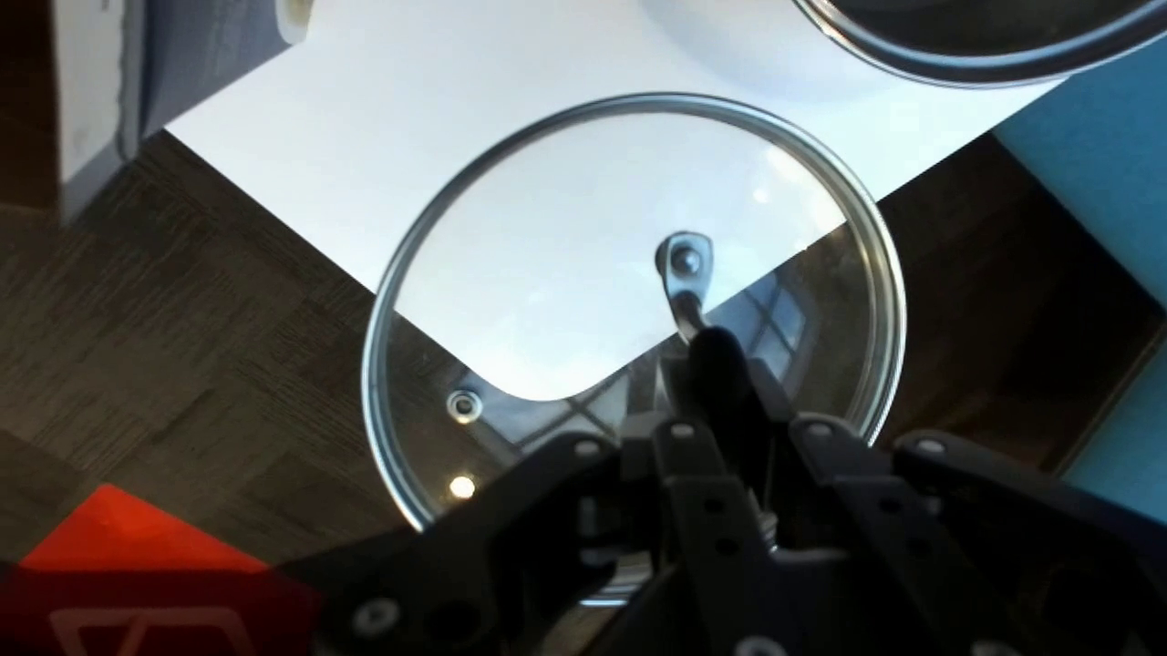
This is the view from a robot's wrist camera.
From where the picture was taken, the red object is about 137.4 cm away.
